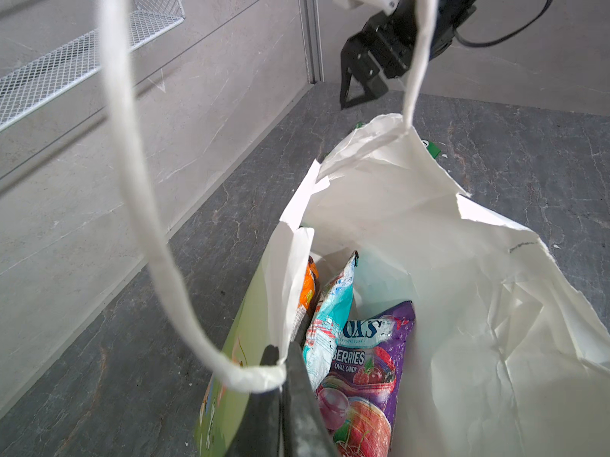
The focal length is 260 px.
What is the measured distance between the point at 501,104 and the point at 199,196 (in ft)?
2.144

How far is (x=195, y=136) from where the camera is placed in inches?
19.42

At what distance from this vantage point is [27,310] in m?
0.351

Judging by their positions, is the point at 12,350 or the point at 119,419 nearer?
the point at 119,419

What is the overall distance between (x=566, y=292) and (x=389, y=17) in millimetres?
281

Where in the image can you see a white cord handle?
[138, 189]

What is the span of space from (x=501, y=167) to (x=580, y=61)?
0.259 meters

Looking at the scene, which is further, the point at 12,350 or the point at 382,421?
the point at 12,350

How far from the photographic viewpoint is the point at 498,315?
0.706ft

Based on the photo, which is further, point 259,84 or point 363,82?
point 259,84

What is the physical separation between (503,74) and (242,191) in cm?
59.9

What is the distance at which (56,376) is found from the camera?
0.364 metres

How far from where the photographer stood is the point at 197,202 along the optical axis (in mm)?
528

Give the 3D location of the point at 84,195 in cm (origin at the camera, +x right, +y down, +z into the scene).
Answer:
(-34.3, -4.8, 36.4)

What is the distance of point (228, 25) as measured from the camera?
474mm

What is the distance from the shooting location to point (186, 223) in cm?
49.7

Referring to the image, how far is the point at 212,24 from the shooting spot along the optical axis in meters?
0.445

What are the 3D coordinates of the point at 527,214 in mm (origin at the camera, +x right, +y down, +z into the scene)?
(325, -20, 410)
